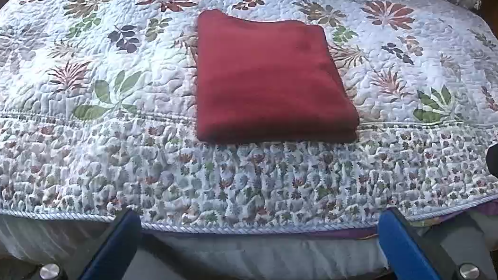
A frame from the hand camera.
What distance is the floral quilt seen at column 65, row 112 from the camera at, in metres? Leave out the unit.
0.401
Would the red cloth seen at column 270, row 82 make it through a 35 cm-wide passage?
Yes
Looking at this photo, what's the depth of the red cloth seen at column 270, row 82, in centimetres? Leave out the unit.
42.5
